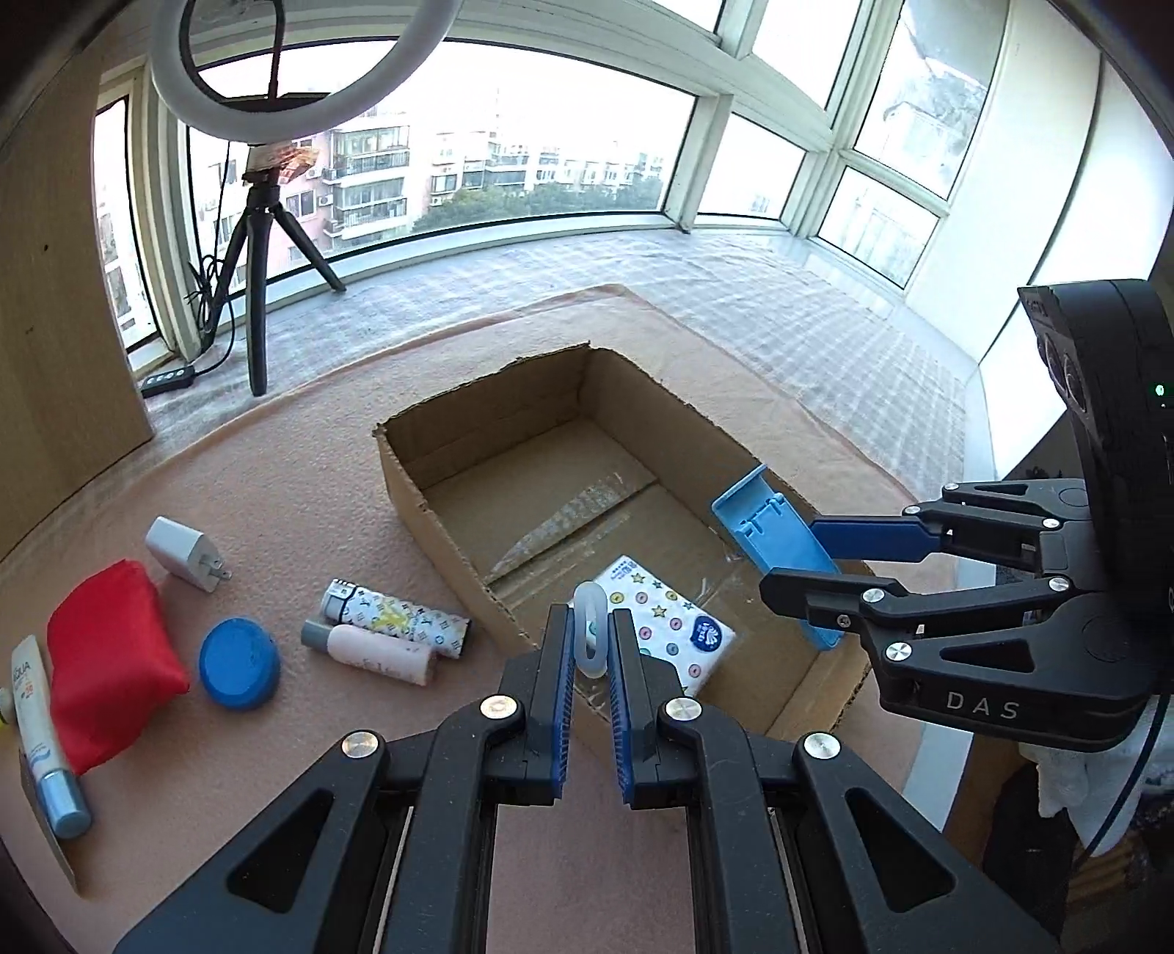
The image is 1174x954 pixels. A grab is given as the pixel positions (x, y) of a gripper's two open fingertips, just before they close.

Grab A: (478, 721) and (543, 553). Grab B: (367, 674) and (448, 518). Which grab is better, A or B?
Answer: B

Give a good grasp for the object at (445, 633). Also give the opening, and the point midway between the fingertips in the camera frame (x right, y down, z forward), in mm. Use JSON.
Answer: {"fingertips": [[413, 574], [484, 560]], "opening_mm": 35, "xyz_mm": [-67, 32, 205]}

